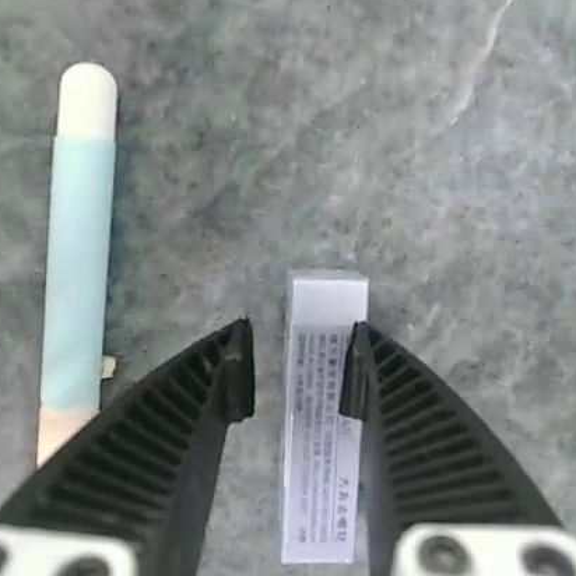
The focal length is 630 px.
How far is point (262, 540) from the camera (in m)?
0.14
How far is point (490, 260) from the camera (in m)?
0.13
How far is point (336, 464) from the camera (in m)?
0.13
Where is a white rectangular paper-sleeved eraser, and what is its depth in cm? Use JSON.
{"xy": [325, 299], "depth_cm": 12.9}
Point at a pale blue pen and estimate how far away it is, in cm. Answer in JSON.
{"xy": [83, 176], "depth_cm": 12.8}
